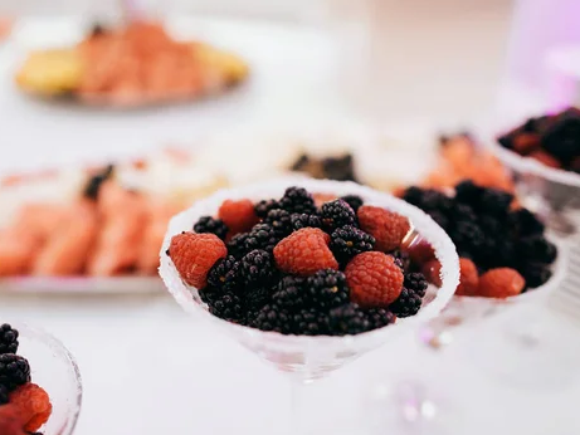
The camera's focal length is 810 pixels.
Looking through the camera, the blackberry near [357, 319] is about 11in away.
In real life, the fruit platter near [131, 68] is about 9in long.
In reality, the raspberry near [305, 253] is 1in wide.
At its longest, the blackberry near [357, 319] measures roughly 1in.
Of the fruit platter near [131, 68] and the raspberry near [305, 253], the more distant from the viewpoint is the fruit platter.
